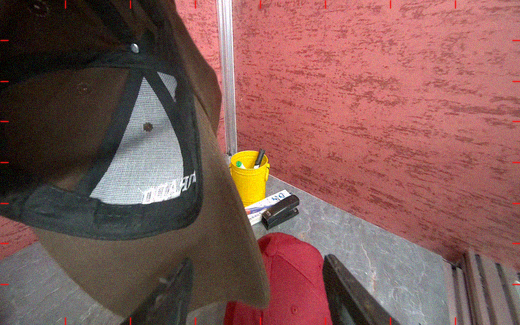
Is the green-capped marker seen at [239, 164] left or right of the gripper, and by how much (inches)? 2 in left
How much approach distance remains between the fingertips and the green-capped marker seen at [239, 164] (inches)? 13 in
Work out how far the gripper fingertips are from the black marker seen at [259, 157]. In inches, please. 16 in
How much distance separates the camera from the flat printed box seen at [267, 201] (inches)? 19 in
